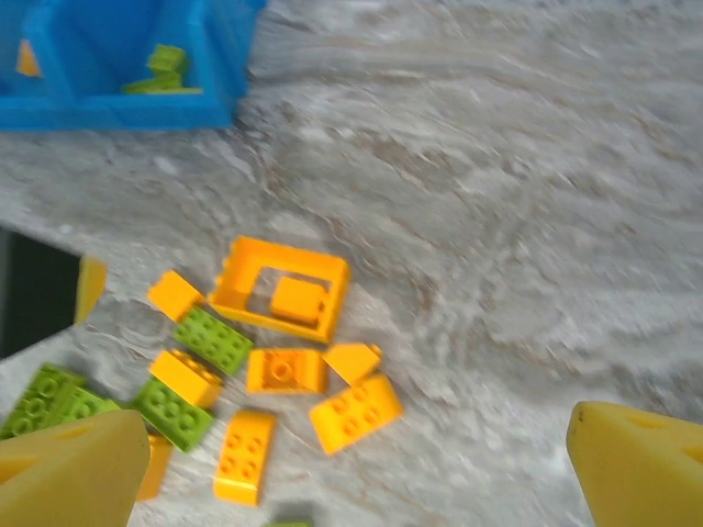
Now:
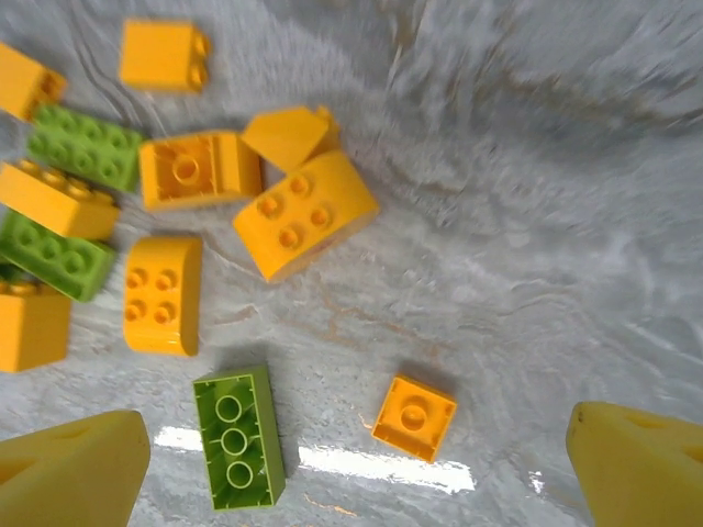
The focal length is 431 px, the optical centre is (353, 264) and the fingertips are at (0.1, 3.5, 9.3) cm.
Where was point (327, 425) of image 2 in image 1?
out of view
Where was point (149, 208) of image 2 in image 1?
[249, 391]
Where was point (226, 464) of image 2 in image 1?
out of view
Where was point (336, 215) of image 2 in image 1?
[380, 416]
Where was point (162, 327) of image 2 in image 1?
[245, 481]
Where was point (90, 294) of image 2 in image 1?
[190, 448]
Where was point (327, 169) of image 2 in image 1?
[377, 385]
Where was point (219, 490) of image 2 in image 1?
out of view
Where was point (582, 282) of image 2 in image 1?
[537, 480]
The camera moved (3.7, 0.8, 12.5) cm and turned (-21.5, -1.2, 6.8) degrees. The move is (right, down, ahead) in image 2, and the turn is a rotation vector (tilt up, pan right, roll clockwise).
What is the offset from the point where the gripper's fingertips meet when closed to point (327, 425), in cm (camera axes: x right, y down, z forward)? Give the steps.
Same point in image 1: out of view, so can't triangulate
Depth: about 21.9 cm
Right of the camera = (x - centre x) * depth / focal length = (327 - 353) * 21.9 / 431 = -1.3 cm
Down from the camera = (y - centre y) * depth / focal length = (425 - 264) * 21.9 / 431 = 8.2 cm
From the fingertips = (right, down, depth) - fingertips = (-1.3, 8.2, 21.9) - (0.1, 3.5, 9.3) = (-1.4, 4.7, 12.6) cm
Between the fingers? no
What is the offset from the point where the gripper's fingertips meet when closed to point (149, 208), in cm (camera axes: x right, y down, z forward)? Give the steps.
Same point in image 1: (249, 391)
Lens distortion: small
Corrected for the turn = (249, 391) rotated by (21.5, 1.2, -6.8) degrees = (268, 236)
Shift in x = 268 - 149 = 119 px
Pixels from centre = 268 - 353 = -85 px
Depth = (focal length * move right - pixels from centre * move ahead) / shift = (431 * 3.7 - (-85) * 12.5) / 119 = (1594.7 - (-1062.5)) / 119 = 2657.2 / 119 = 22.3 cm
Right of the camera = (x - centre x) * depth / focal length = (149 - 353) * 22.3 / 431 = -10.6 cm
Down from the camera = (y - centre y) * depth / focal length = (208 - 264) * 22.3 / 431 = -2.9 cm
From the fingertips = (right, down, depth) - fingertips = (-10.6, -2.9, 22.3) - (0.1, 3.5, 9.3) = (-10.7, -6.4, 13.0) cm
Between the fingers? no
